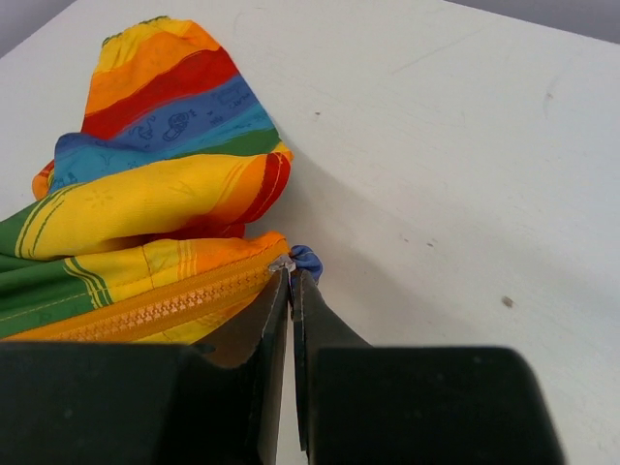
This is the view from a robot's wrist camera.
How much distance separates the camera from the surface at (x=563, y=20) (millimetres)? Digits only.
300
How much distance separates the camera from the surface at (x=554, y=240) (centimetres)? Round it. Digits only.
22
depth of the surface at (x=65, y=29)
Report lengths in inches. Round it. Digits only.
20
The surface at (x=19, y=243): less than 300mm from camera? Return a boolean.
true
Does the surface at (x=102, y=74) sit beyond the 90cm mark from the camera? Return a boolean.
false
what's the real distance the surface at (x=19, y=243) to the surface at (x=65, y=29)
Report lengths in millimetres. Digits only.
467
